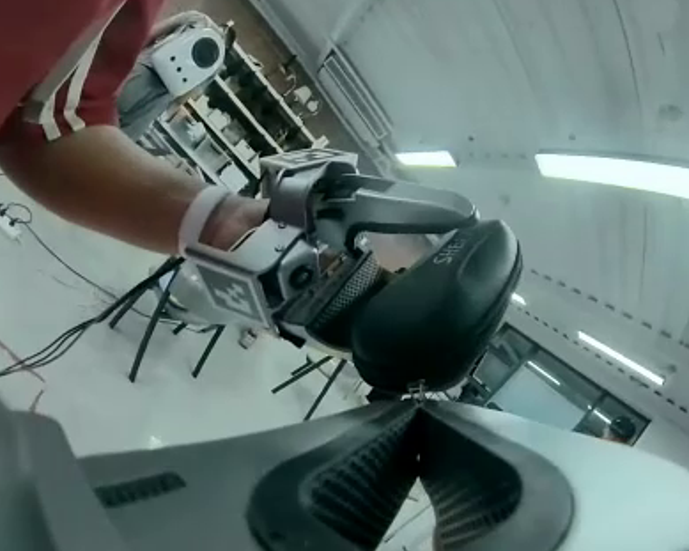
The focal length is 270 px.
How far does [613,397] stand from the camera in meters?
2.682

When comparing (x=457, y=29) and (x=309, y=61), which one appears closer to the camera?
(x=457, y=29)

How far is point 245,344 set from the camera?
237.7 centimetres

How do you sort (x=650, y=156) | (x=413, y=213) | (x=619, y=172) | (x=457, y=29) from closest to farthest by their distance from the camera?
(x=413, y=213)
(x=650, y=156)
(x=619, y=172)
(x=457, y=29)

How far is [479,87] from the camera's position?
5.686 feet

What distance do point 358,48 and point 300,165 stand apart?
3.603 metres

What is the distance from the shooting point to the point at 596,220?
5.157 ft

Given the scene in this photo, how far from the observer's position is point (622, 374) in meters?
2.630

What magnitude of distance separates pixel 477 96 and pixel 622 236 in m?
1.744

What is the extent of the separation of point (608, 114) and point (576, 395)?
4.412 m

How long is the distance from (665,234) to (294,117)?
163.33 inches

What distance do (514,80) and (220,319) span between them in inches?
94.15

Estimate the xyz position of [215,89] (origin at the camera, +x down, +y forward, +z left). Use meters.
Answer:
(-2.305, 3.035, 1.783)

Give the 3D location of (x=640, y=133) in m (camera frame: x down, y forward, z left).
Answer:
(-0.851, 0.807, -1.621)

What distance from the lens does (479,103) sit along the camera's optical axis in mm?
1873

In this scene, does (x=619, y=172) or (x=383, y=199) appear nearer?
(x=383, y=199)

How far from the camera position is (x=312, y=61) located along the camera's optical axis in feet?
11.210

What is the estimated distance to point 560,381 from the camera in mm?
3425

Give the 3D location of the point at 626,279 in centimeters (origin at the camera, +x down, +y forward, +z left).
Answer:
(4.7, 160.2, -257.4)

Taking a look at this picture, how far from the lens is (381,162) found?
160.23 inches

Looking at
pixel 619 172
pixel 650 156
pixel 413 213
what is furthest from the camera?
pixel 619 172

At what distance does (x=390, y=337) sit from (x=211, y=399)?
6.180 ft

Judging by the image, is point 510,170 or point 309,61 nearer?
point 510,170
